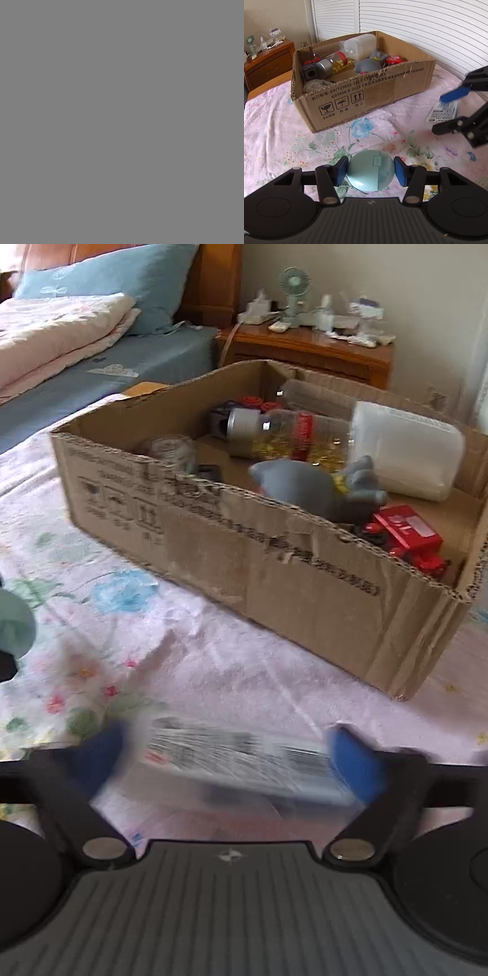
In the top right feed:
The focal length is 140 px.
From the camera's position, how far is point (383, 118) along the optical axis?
23.5 centimetres

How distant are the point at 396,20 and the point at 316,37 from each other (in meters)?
1.078

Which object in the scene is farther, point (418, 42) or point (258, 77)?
point (258, 77)

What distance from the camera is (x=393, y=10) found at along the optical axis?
46.4 cm

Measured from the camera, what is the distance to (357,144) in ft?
0.679

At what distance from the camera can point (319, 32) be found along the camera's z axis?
3.696ft

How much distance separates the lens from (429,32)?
16.42 inches

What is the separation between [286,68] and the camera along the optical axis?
0.923 m

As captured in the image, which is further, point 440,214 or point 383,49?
point 383,49

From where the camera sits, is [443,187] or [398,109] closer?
[443,187]

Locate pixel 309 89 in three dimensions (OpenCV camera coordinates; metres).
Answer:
(-0.103, -0.059, 0.236)

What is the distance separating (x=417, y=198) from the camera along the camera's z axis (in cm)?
5.8

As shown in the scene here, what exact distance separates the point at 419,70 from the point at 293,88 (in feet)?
0.674

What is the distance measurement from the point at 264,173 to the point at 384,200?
214 millimetres

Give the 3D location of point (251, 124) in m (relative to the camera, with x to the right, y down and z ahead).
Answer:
(-0.265, 0.002, 0.242)

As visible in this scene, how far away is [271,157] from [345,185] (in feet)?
0.455

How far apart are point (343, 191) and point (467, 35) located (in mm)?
552

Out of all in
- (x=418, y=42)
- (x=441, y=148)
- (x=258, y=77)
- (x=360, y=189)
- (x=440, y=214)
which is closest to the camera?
(x=440, y=214)

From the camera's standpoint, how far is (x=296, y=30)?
3.468 feet

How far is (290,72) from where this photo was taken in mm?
366

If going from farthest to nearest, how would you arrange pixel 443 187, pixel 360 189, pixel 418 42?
pixel 418 42, pixel 360 189, pixel 443 187

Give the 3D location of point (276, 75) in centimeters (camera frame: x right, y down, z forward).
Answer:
(-70.4, -37.0, 88.9)

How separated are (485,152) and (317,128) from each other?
0.970 ft
